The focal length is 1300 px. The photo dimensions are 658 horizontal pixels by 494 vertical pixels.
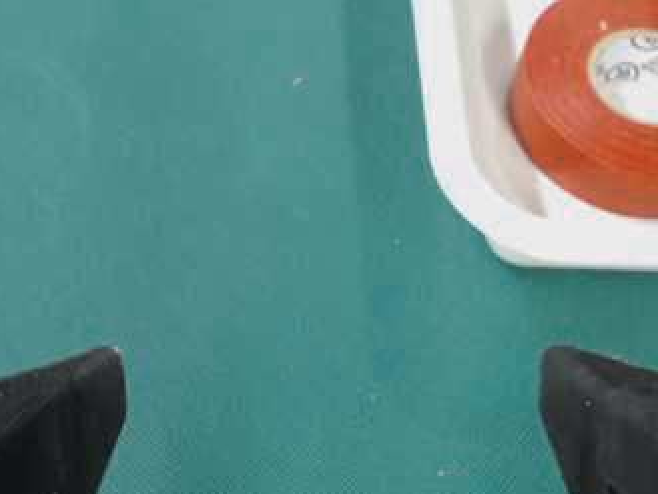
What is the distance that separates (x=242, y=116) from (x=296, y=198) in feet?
0.11

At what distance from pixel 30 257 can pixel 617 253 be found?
0.15 m

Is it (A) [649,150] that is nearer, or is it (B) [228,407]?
(B) [228,407]

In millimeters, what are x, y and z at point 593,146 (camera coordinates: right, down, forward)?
(72, -27, 355)

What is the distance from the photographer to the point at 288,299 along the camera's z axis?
1.106ft

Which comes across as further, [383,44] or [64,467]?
[383,44]

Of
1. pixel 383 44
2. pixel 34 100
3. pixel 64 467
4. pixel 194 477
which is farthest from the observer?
pixel 383 44

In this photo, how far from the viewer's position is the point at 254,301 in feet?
1.10

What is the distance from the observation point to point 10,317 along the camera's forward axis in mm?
323

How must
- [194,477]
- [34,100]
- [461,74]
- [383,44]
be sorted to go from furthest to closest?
1. [383,44]
2. [34,100]
3. [461,74]
4. [194,477]

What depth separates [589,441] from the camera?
13.6 centimetres

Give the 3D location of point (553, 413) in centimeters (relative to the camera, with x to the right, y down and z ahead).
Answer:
(2.6, 2.0, 15.2)

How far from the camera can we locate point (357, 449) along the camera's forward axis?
0.31 meters

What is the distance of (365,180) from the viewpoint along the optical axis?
1.196 ft

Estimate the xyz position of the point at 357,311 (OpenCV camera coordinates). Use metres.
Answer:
(0.008, 0.017, 0.338)

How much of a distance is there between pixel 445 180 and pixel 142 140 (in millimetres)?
93

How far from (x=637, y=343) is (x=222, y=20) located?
0.16 metres

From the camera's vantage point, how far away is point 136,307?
33.0 centimetres

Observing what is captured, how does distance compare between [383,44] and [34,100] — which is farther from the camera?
[383,44]

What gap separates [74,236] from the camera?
0.34 metres

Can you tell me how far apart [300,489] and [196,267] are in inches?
2.69

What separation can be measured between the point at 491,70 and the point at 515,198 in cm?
5.0

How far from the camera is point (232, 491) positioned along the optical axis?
0.992ft
